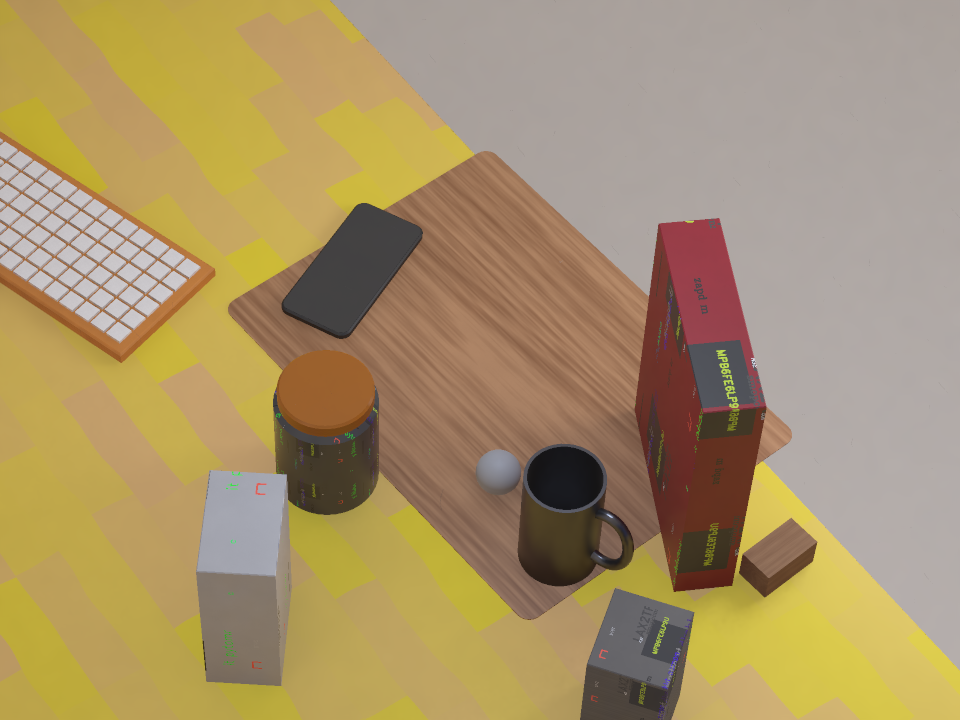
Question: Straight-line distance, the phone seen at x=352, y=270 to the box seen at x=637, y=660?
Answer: ~55 centimetres

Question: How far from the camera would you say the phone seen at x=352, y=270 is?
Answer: 256 centimetres from the camera.

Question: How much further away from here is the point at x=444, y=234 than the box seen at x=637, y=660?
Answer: It's 42 centimetres farther away.

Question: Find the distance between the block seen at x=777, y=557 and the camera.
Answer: 236 centimetres, roughly.

